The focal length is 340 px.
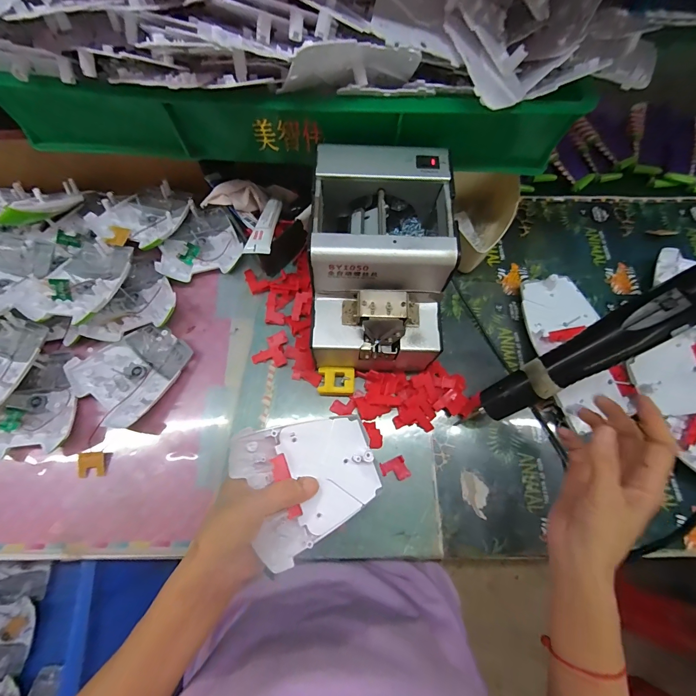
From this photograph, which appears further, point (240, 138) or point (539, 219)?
point (539, 219)

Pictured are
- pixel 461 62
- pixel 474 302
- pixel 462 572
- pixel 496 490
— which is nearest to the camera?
pixel 461 62

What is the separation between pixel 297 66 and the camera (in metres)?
0.261

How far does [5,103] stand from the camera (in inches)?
12.23

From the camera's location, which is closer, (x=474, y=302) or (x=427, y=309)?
(x=427, y=309)

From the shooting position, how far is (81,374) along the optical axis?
37.0 cm

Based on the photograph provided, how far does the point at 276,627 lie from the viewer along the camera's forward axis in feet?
1.002

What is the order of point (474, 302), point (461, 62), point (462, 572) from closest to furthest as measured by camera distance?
point (461, 62) → point (474, 302) → point (462, 572)

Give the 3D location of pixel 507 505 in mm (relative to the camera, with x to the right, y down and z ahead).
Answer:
(165, 163, 355)

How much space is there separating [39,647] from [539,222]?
98.8cm

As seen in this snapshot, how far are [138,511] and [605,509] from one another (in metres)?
0.414

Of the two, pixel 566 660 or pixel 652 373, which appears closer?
pixel 566 660

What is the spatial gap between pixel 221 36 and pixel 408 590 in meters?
0.546

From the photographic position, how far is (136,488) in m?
0.352

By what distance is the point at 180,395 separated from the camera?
38.7 centimetres

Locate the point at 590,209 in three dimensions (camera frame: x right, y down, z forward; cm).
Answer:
(33.1, -18.9, 47.0)

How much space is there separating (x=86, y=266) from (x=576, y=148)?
668 millimetres

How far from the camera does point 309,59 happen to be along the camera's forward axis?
0.863 feet

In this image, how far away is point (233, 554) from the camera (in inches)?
9.65

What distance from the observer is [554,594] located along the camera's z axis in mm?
282

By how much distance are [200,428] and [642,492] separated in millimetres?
400

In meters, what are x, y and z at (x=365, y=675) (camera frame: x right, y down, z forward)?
(0.014, 0.261, 0.274)

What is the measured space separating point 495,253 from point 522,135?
0.140 metres
